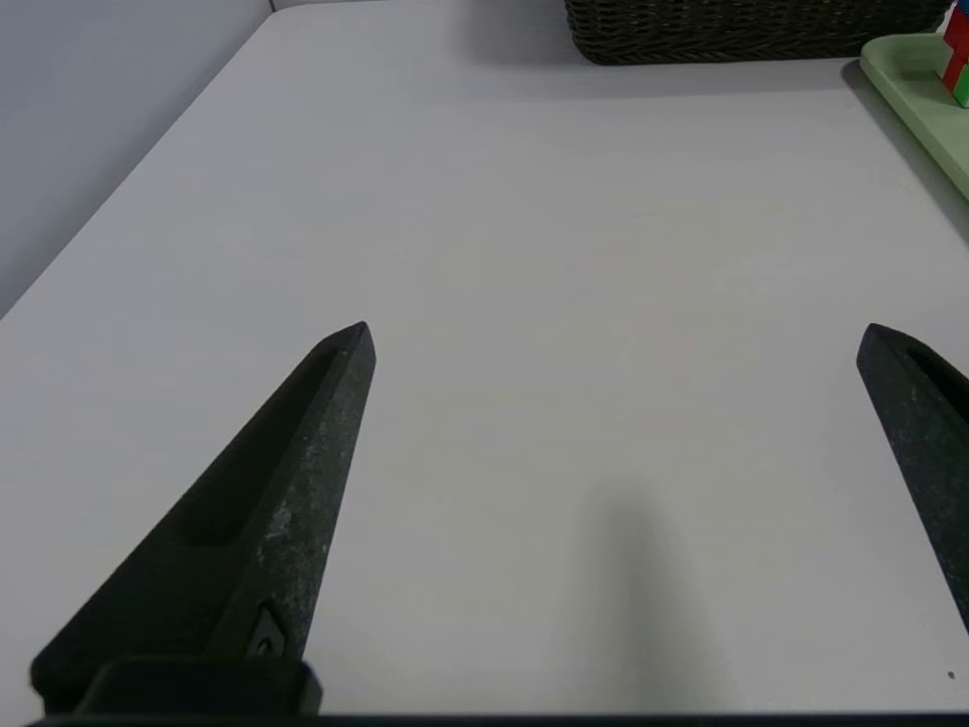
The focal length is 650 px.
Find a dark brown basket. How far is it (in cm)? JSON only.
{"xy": [629, 31], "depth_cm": 40.9}
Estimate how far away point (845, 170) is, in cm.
32.9
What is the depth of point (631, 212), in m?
0.313
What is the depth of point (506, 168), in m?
0.347
